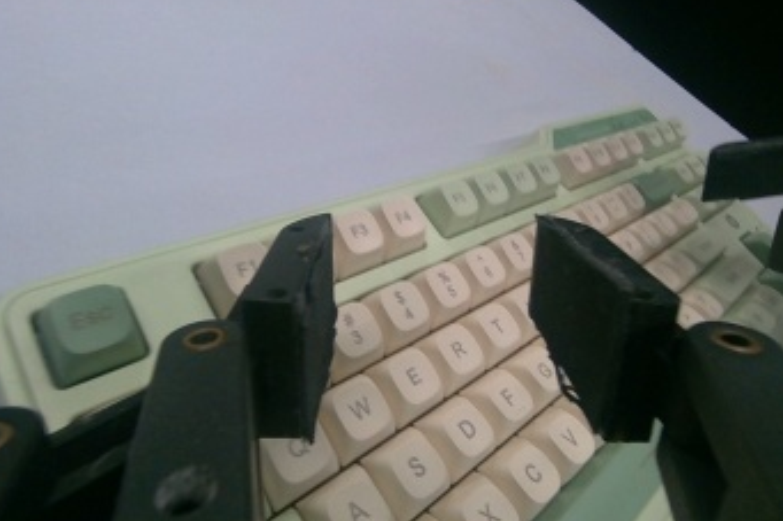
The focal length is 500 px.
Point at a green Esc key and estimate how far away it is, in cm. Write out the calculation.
Position in the image: (88, 329)
Edge pixels: (71, 292), (104, 373)
Size in the image = √((104 − 71)² + (373 − 292)²) = 87 px
True size ≈ 1.9 cm
Distance = focal length × true size ÷ size in the image = 500 × 1.9 ÷ 87 = 10.9 cm
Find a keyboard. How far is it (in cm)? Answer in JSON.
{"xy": [455, 441], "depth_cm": 12.9}
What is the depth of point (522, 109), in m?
0.332
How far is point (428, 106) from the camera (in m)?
0.292
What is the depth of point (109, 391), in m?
0.109
